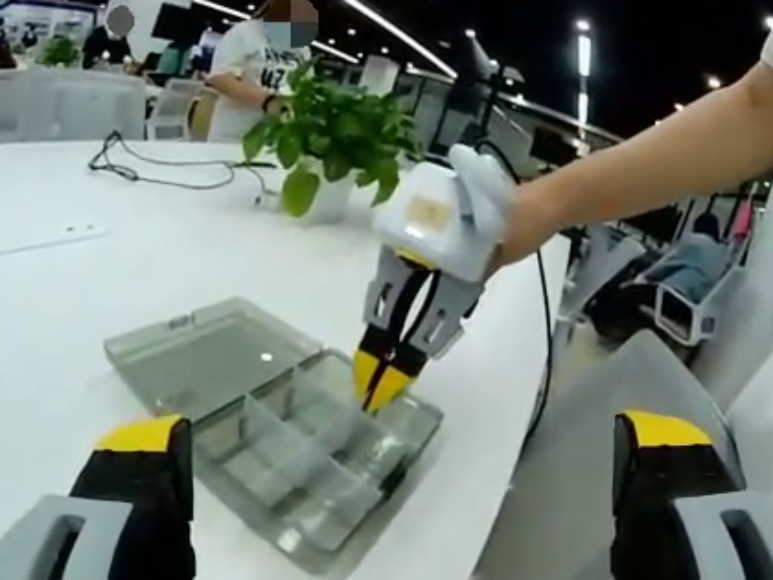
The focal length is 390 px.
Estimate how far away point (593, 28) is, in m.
3.424
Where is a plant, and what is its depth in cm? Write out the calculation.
Pixel: (356, 131)
Opposite edges: (286, 208), (371, 94)
Span in pixels = √((371 − 286)² + (208 − 94)²) = 142 px
True span ≈ 27.1 cm
Distance from the camera = focal length × true span / span in pixels = 390 × 27.1 / 142 = 74.4 cm
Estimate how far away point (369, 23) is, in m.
5.202
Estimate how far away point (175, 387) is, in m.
0.240
